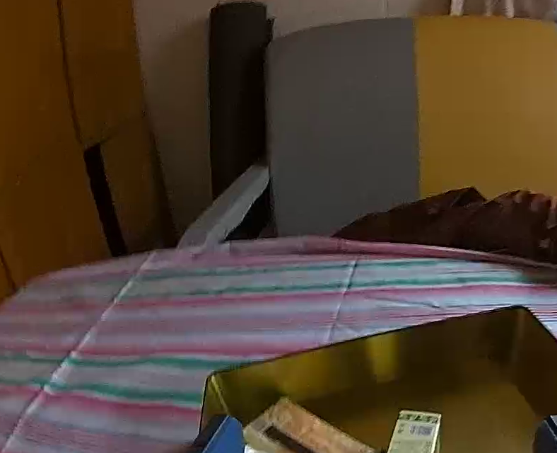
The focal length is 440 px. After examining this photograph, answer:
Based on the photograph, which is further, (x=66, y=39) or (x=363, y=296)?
(x=66, y=39)

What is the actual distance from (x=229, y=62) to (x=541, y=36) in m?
0.812

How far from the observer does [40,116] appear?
3.092 ft

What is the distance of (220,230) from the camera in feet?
2.714

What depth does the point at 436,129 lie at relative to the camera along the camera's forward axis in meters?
0.955

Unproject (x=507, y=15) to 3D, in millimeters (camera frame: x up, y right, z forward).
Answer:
(620, 580, 990)

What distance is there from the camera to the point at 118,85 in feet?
4.122

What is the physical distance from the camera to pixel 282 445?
0.283m

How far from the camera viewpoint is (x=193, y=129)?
4.701 feet

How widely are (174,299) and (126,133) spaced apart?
907 mm

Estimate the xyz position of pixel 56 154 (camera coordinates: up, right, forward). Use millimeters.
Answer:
(199, -575, 1002)

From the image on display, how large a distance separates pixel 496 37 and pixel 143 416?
1.039 meters

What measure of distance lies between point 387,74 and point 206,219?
53.7cm

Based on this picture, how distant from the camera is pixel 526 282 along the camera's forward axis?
17.07 inches

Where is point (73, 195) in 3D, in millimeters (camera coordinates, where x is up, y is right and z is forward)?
(99, -549, 1064)

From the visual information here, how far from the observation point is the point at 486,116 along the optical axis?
91.2cm

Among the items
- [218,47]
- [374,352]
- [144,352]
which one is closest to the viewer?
[374,352]

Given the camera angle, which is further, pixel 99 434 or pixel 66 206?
pixel 66 206

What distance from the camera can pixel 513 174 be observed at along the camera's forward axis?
913mm

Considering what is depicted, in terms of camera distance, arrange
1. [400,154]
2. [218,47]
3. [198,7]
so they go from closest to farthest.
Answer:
[400,154] → [218,47] → [198,7]

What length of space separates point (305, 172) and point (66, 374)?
30.09 inches

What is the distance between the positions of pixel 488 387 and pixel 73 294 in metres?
0.604

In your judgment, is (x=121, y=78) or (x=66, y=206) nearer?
(x=66, y=206)
